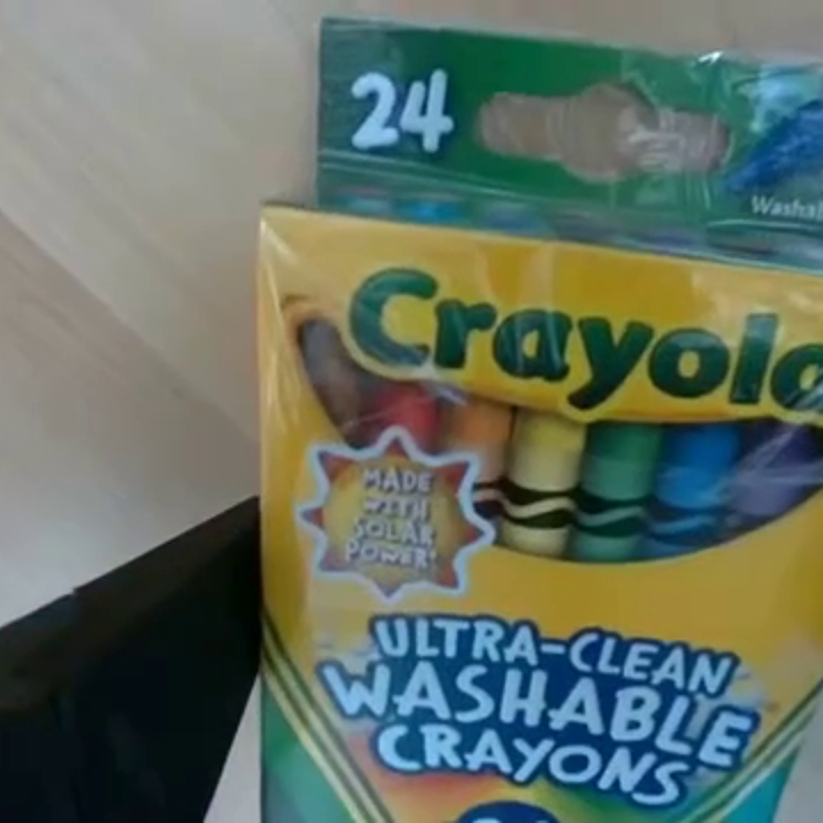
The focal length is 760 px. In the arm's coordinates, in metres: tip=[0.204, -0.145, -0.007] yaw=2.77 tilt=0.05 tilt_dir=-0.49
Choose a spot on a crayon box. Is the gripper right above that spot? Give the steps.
Crayon box: at (318, 684)
Going straight down, the gripper lands at: (548, 542)
Offset right in the picture ≈ -0.028 m
Offset up in the picture ≈ -0.006 m
Picture right, in the arm's axes = (cos(yaw), sin(yaw)) = (cos(2.77), sin(2.77)) = (-0.932, 0.363)
Picture up, in the arm's axes = (-sin(yaw), cos(yaw)) = (-0.363, -0.932)
Move = offset right × picture right + offset up × picture up = -0.028 × (-0.932, 0.363) + (-0.006) × (-0.363, -0.932) = (0.028, -0.005) m
New position = tip + move = (0.204, -0.145) + (0.028, -0.005) = (0.232, -0.150) m
Distance to move = √(0.028² + (-0.005)²) = 0.028 m
Lined up (within 0.02 m)? 0.028 ≥ 0.02, so no
